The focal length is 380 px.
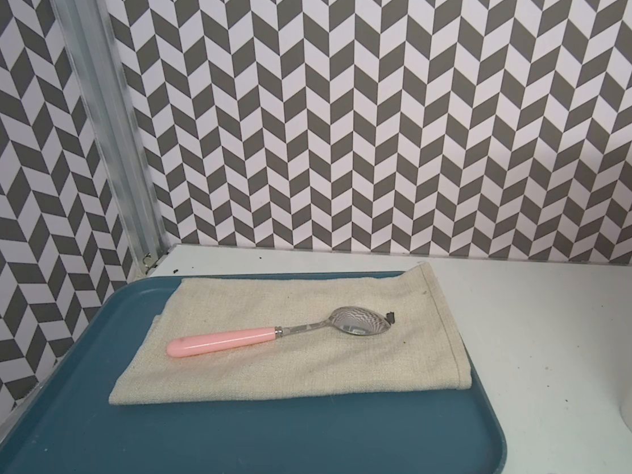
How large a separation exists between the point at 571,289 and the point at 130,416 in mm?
436

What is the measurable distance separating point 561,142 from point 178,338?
449mm

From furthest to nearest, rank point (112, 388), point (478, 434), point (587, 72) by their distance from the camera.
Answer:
1. point (587, 72)
2. point (112, 388)
3. point (478, 434)

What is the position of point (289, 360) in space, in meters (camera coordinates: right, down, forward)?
(-0.019, 0.091, 0.292)

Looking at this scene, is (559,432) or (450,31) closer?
(559,432)

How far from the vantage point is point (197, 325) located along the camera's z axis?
0.341 metres

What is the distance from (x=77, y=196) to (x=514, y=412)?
454 mm

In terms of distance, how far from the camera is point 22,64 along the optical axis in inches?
14.25

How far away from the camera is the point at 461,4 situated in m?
0.392

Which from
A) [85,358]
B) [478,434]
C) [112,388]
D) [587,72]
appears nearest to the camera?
[478,434]

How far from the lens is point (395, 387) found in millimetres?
265

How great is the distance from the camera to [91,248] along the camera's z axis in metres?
0.440

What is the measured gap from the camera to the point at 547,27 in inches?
15.34

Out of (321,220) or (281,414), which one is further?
(321,220)

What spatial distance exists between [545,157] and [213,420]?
1.433ft

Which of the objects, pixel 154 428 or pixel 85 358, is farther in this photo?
pixel 85 358

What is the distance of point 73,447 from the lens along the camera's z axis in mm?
253

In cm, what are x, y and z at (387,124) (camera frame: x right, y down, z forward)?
(8.5, -11.9, 44.8)

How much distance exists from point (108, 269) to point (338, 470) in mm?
365

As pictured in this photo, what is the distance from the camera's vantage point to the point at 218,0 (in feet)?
1.356

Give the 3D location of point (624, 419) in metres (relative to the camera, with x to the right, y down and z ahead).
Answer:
(0.222, 0.123, 0.252)

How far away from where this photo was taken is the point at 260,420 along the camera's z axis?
26.0 cm

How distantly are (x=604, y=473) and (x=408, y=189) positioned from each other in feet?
1.072
